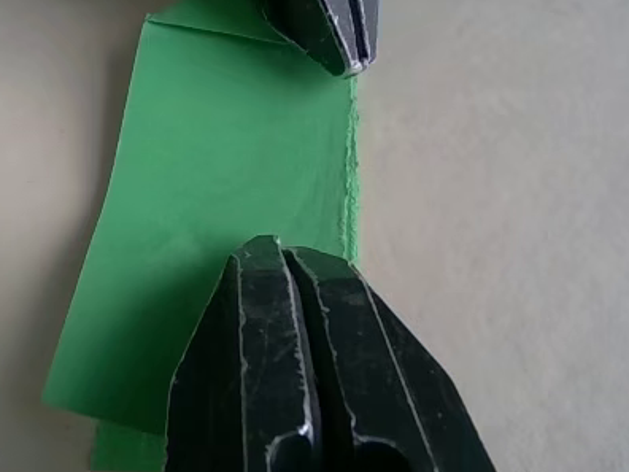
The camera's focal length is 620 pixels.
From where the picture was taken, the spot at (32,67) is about 12.3 cm away.
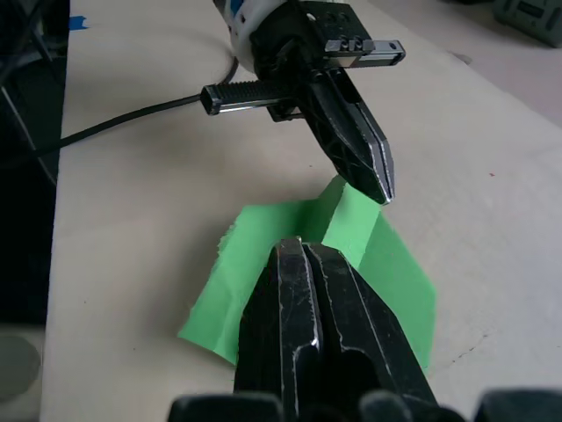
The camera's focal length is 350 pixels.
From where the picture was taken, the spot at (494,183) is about 22.6 cm away.
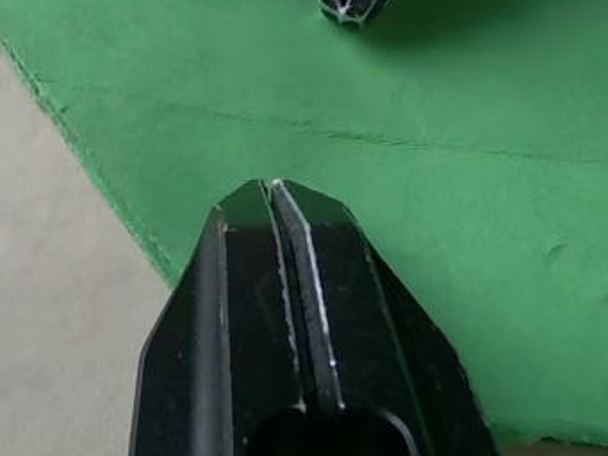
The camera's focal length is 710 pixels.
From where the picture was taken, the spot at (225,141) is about 10.5 cm away.
